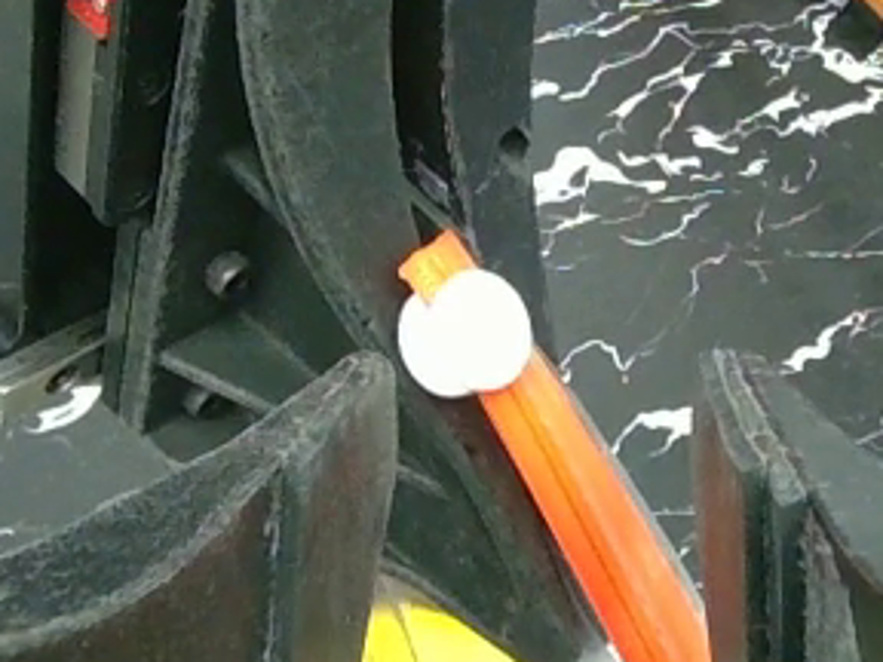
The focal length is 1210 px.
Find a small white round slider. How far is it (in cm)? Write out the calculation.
Position in the image: (467, 338)
Edges: (405, 365), (526, 312)
Span in pixels = √((526 − 405)² + (365 − 312)²) = 132 px
Actual span ≈ 1.8 cm
Distance from the camera = focal length × actual span ÷ span in pixels = 1210 × 1.8 ÷ 132 = 16.5 cm
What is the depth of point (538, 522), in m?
0.178
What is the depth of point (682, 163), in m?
0.521
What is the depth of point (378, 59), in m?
0.152
